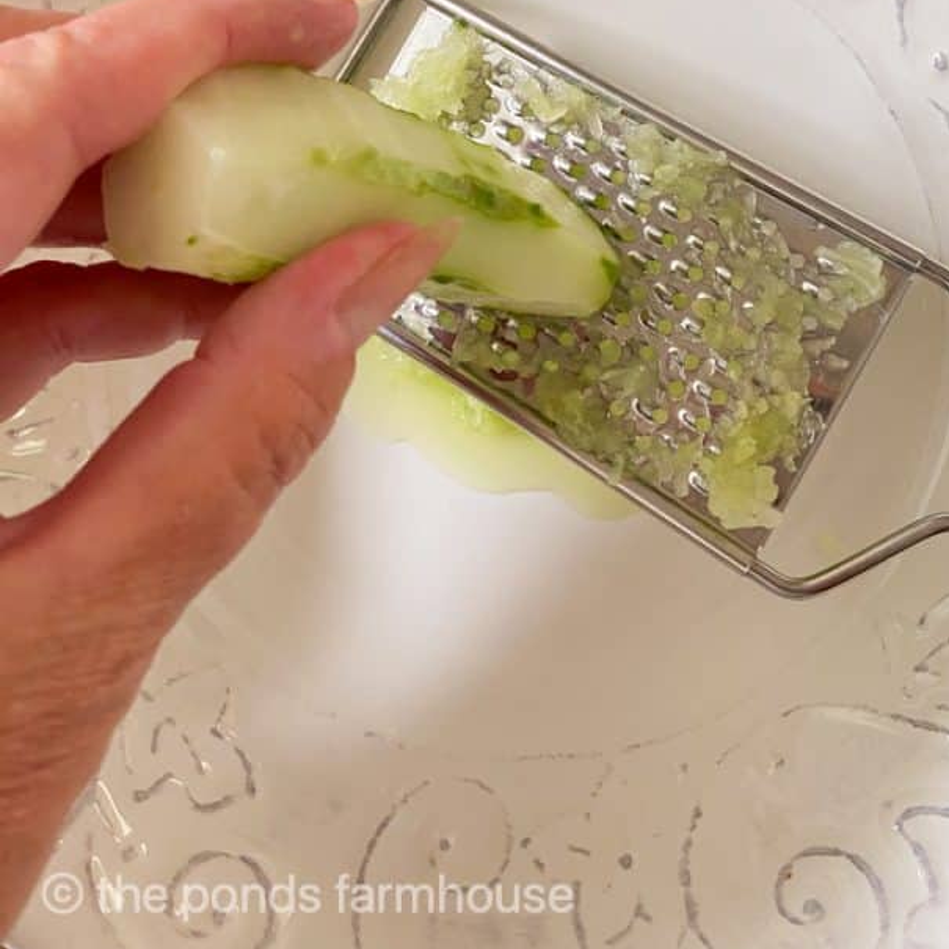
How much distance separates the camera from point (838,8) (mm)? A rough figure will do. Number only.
408
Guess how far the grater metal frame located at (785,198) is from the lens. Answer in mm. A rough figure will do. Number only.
398
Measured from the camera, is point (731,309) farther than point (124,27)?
yes
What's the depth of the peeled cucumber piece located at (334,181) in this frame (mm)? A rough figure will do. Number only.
327
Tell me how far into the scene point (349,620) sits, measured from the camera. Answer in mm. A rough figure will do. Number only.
406
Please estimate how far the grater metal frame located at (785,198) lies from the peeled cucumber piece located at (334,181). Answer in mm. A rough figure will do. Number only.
103
